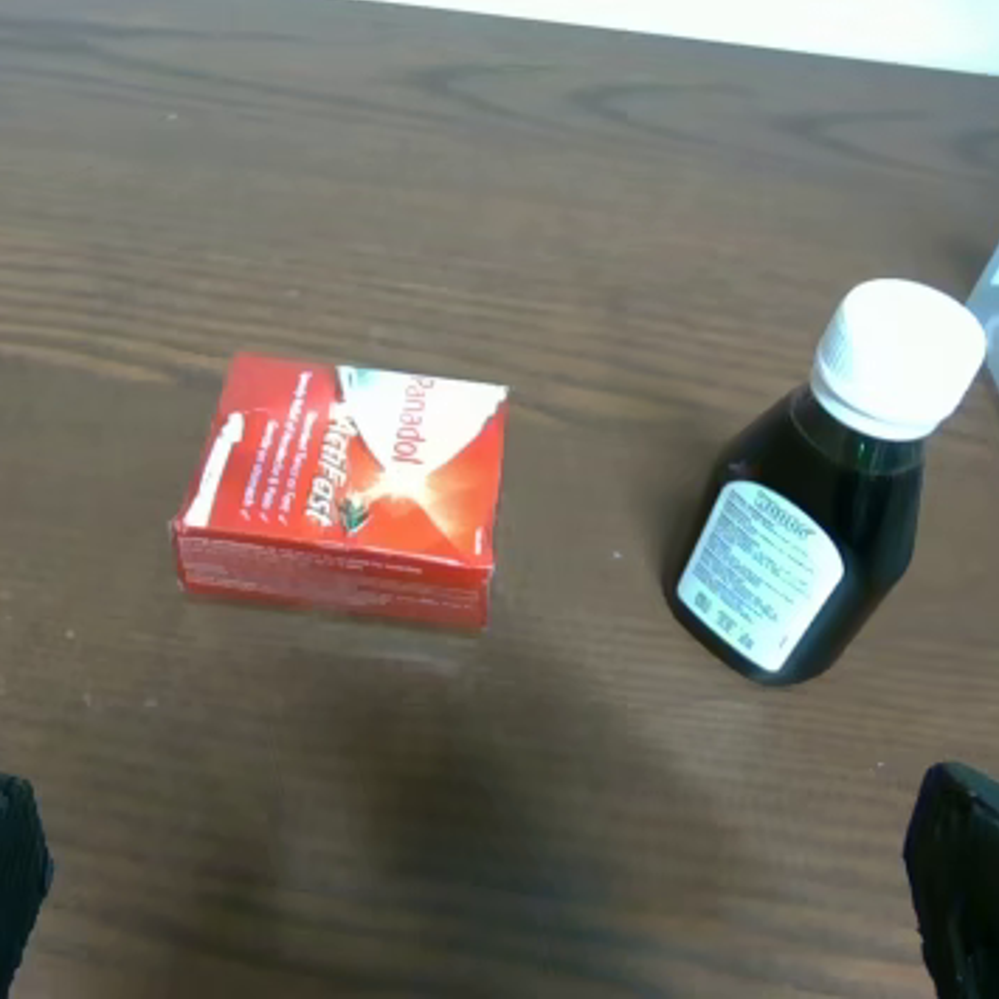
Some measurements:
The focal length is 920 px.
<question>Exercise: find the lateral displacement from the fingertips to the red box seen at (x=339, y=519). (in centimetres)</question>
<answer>3.0cm to the left</answer>
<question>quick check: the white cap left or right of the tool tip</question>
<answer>right</answer>
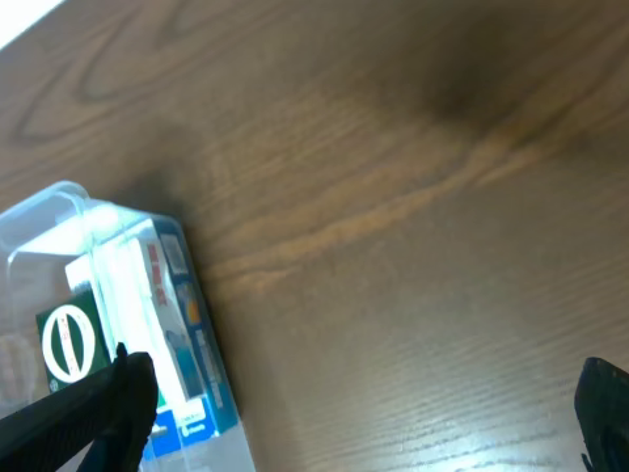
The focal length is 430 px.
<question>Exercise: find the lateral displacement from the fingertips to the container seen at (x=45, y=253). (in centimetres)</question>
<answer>25.5cm to the left</answer>
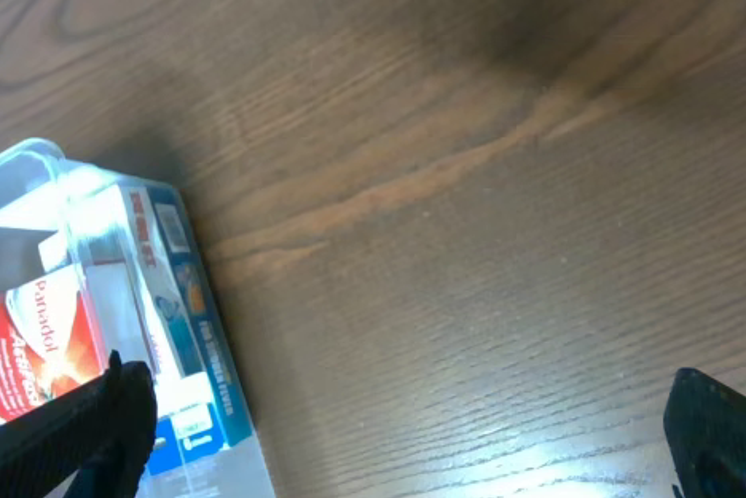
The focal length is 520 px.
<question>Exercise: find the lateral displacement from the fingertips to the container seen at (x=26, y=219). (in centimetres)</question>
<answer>24.3cm to the left</answer>
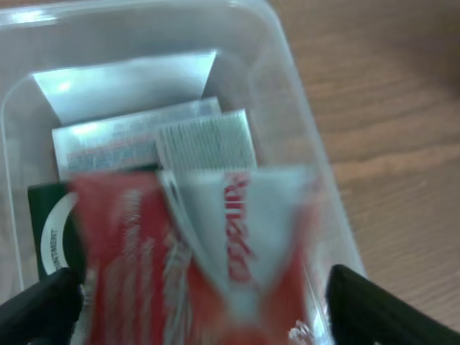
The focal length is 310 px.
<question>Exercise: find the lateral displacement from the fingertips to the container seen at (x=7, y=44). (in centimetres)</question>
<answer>7.3cm to the left</answer>
